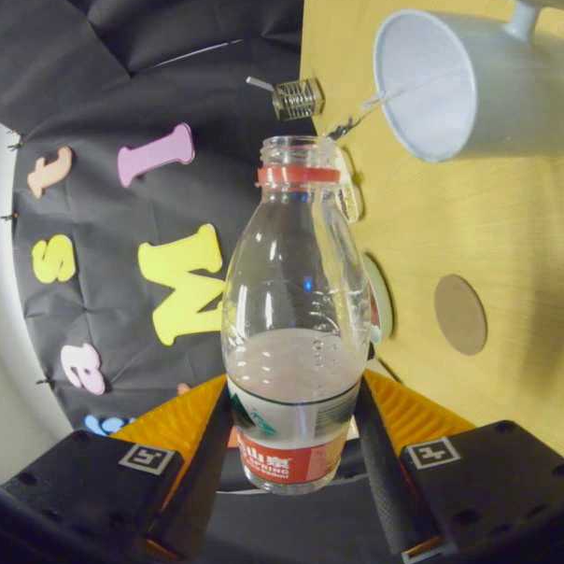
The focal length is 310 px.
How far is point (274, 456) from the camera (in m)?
0.106
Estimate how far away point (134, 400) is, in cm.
89.7
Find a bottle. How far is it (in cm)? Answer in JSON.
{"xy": [295, 292], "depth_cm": 9.8}
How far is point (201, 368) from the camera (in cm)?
85.0
